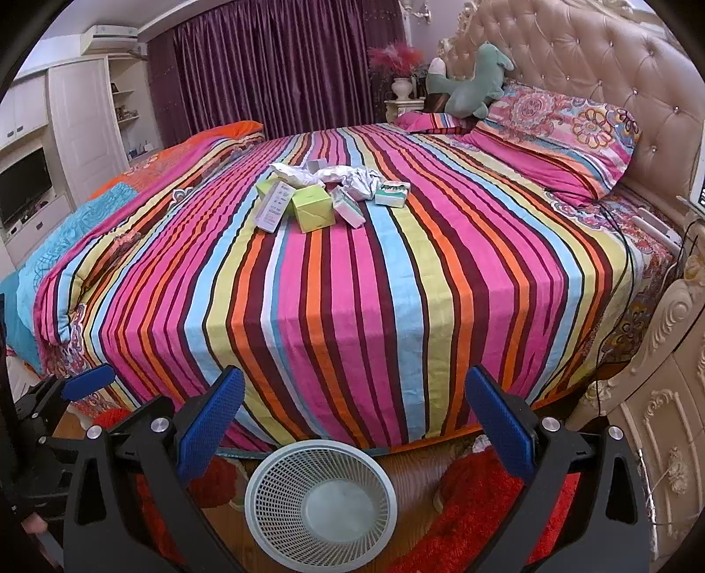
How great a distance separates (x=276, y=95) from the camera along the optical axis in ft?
7.590

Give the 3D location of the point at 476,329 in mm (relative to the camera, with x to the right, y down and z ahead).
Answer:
(146, 46, 303)

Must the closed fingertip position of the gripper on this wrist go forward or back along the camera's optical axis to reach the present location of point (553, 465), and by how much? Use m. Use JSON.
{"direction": "back", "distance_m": 0.084}

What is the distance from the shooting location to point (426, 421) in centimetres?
40.5

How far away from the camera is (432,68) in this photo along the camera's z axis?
1261 millimetres

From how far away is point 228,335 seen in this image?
0.302 metres

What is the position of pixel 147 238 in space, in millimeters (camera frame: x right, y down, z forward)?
(-553, -138, 546)

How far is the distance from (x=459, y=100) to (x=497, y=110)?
26.2cm

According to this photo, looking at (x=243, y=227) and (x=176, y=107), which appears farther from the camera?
(x=176, y=107)

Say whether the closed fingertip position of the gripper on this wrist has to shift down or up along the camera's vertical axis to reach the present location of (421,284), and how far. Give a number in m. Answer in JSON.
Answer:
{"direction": "up", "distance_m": 0.044}

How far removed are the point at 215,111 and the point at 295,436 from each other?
3.372m

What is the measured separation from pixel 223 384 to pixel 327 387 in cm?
26.6

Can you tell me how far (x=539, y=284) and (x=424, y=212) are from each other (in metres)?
0.224

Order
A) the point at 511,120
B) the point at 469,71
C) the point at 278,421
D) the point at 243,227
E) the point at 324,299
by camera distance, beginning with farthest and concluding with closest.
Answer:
the point at 469,71 > the point at 511,120 > the point at 243,227 > the point at 278,421 > the point at 324,299

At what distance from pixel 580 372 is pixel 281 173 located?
28.11 inches

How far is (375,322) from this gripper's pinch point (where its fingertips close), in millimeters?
169

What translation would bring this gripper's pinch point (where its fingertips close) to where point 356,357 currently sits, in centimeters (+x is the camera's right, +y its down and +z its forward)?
(-0.1, 4.3, 18.6)

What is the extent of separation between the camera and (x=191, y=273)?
1.226 ft

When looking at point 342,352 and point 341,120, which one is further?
point 341,120

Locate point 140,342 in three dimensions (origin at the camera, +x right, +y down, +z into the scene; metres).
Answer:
(-0.326, 0.078, 0.306)

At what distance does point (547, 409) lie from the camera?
534 millimetres

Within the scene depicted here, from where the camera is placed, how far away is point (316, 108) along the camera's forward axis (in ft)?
8.124

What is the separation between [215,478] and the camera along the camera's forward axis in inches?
14.58

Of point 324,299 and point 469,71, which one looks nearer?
point 324,299

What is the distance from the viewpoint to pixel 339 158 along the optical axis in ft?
2.567

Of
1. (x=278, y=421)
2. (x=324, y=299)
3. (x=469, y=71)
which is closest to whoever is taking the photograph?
(x=324, y=299)

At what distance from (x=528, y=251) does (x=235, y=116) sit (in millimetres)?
3276
